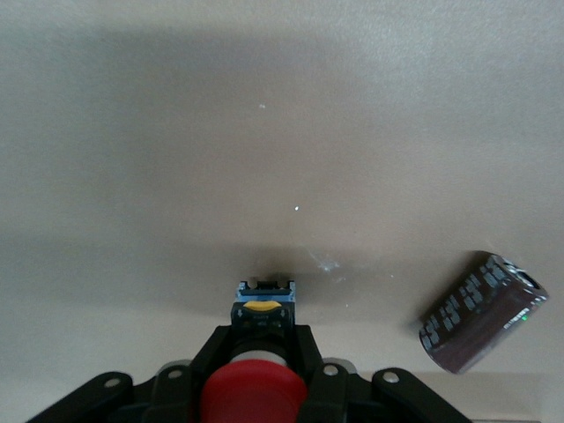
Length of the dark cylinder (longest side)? 6.5 centimetres
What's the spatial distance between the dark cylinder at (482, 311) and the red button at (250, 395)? 12.3 centimetres
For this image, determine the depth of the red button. 10.7 centimetres
